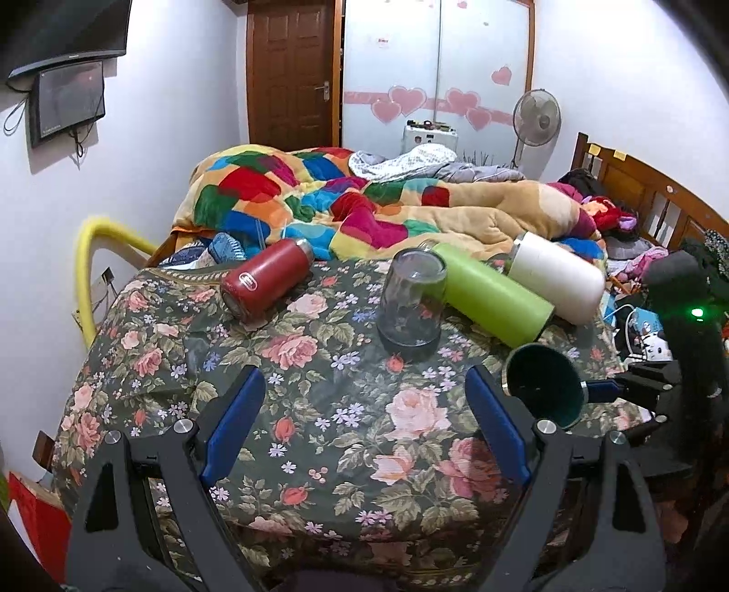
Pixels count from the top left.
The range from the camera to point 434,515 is 0.16 metres.
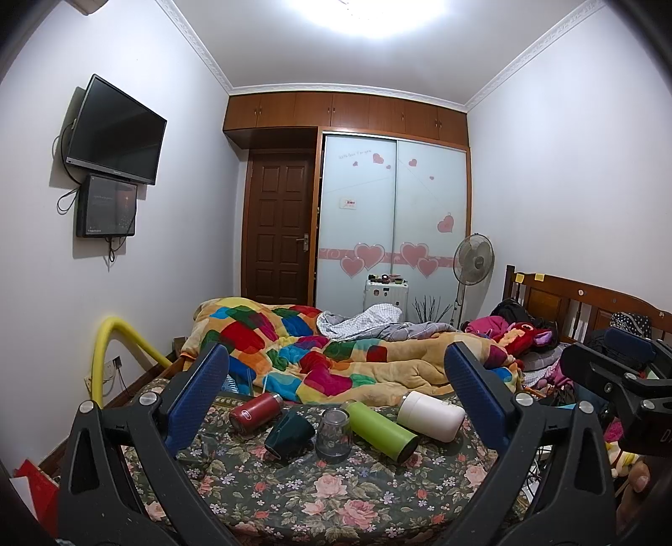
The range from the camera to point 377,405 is 0.71 metres.
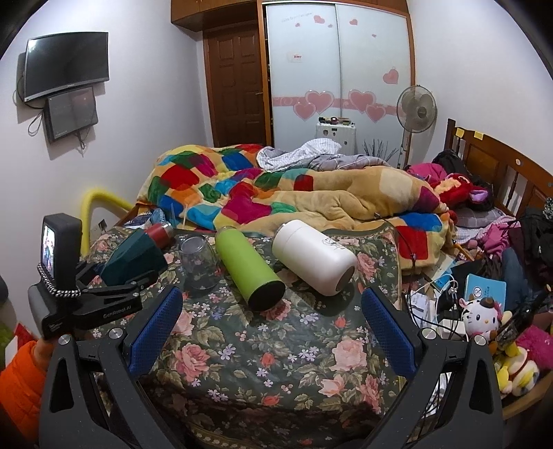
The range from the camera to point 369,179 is 0.65 metres.
